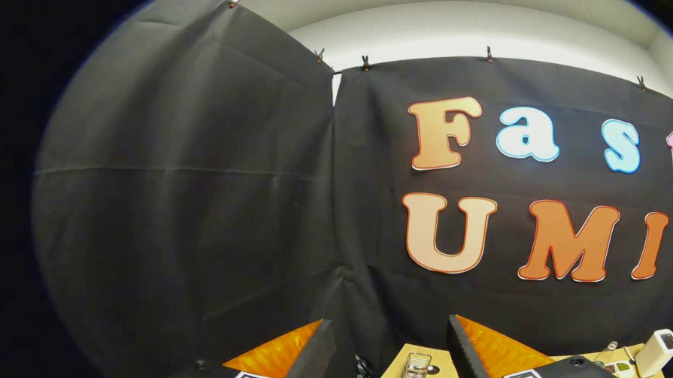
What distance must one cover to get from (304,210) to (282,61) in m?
0.593

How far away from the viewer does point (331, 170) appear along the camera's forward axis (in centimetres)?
98.3

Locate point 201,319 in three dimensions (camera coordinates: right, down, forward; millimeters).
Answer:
(-347, 328, 432)

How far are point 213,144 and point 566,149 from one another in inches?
40.83

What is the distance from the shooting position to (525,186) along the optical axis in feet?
1.940

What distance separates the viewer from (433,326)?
0.750 metres

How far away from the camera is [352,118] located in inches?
38.29

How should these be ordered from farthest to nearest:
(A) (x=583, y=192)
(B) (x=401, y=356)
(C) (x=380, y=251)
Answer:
(C) (x=380, y=251)
(B) (x=401, y=356)
(A) (x=583, y=192)

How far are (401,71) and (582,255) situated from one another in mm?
1064

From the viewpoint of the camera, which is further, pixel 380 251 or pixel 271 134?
pixel 380 251

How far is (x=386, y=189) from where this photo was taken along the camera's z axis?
2.929 feet

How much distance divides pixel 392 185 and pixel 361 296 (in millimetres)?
536

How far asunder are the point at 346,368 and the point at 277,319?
60.5 centimetres

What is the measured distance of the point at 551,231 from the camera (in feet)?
1.716

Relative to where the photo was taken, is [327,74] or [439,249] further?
[327,74]

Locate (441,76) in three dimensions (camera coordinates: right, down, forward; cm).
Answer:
(37.8, -52.0, 78.8)

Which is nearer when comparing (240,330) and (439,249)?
(240,330)

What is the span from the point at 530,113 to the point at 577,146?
8.39 inches

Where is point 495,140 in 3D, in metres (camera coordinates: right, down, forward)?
(0.514, -0.199, 0.660)

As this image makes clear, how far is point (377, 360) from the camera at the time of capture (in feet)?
2.856

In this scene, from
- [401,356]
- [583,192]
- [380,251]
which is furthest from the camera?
[380,251]

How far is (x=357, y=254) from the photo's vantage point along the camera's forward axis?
0.928 metres

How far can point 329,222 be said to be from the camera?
952 millimetres
